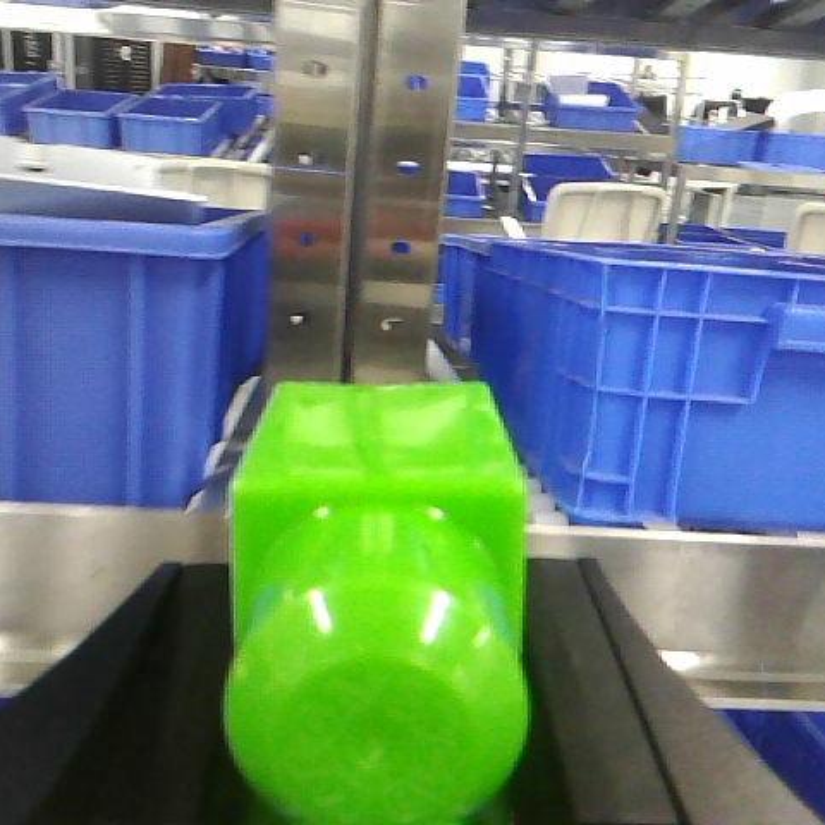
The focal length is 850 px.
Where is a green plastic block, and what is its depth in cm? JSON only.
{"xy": [377, 696], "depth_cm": 7.5}
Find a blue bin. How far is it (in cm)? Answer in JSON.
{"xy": [26, 360], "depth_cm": 42.3}
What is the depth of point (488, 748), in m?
0.076
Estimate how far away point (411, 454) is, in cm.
9.2
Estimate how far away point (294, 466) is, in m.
0.090
